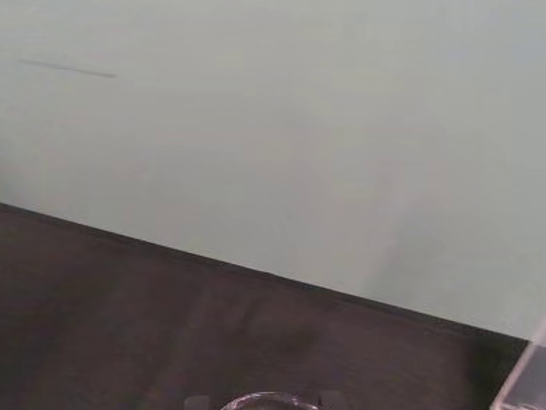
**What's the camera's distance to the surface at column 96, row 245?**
32.4 centimetres

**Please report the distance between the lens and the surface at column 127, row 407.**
23.9 centimetres

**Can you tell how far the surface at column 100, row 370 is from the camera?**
25.3 centimetres

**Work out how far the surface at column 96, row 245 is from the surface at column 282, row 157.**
31.2 centimetres

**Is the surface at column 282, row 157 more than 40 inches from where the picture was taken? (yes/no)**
No

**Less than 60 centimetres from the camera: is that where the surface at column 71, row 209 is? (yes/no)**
No

